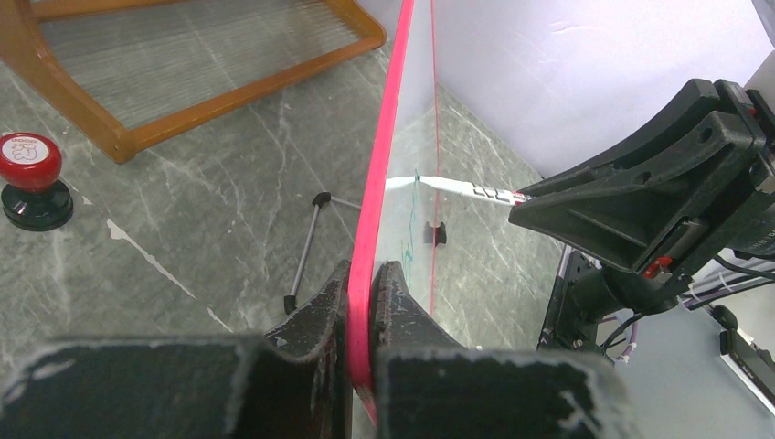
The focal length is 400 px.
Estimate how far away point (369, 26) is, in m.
0.68
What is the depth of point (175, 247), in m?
0.34
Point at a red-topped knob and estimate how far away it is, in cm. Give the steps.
Location: (30, 155)
Edges: (31, 133), (31, 191)
Span in pixels = 191 - 133 = 58 px
Physical span: about 3.9 cm
Distance = focal length * physical span / span in pixels = 400 * 3.9 / 58 = 26.9 cm
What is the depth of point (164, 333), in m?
0.31
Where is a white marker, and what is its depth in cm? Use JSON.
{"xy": [496, 196], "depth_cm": 25.6}
